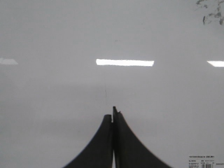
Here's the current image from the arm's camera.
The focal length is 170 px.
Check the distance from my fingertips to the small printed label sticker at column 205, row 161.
27.0 centimetres

